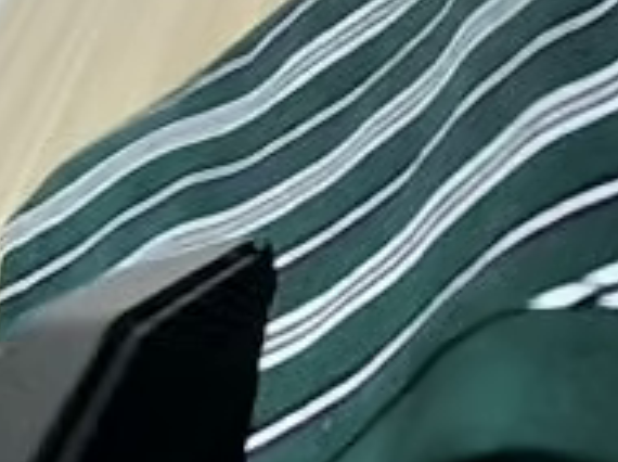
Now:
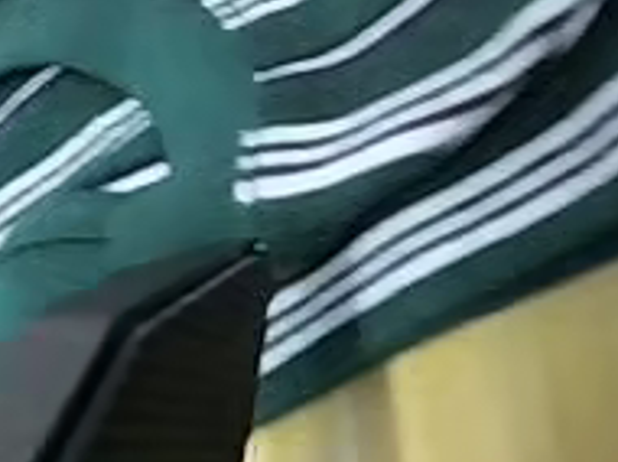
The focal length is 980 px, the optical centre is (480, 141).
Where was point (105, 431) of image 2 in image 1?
on the gripper
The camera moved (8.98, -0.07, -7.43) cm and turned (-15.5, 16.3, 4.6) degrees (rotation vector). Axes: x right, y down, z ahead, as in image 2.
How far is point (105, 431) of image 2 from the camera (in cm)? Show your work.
Match in image 1: it moves with the camera, so can't triangulate
Estimated depth ~ 6.6 cm
